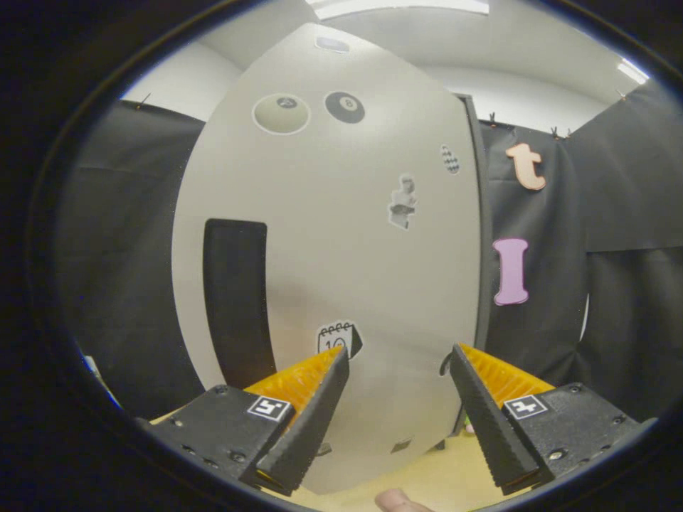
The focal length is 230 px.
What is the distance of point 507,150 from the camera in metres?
0.736

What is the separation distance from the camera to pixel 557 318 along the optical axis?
625mm

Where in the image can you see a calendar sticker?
(336, 338)

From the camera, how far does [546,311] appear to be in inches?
25.85

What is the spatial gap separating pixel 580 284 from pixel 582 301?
95 mm

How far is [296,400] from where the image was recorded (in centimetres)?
8.4

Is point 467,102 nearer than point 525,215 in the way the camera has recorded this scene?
Yes

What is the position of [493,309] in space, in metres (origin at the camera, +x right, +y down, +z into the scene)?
(0.609, 0.258, 0.763)

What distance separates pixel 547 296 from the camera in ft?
2.168

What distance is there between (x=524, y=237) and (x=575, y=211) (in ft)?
1.155

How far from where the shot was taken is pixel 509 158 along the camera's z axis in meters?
0.735

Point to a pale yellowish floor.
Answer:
(444,469)

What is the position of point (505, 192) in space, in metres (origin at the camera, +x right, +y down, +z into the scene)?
(0.676, -0.323, 0.753)

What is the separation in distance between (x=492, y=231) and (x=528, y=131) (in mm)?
684

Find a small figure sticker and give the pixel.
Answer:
(400, 203)

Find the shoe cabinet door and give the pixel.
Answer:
[330,234]

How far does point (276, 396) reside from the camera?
0.280 feet

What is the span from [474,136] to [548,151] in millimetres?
856

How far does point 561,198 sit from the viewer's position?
631mm

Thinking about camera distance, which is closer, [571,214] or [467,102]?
[467,102]
